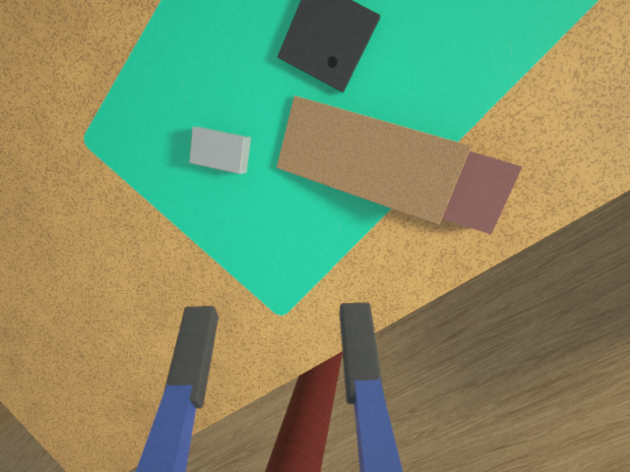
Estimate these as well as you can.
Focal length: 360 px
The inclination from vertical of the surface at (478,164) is 90°.
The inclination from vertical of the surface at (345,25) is 90°.
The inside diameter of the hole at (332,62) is 1.0 cm.
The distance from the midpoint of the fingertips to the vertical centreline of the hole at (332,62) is 12.2 cm.
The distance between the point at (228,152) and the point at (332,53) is 13.8 cm.
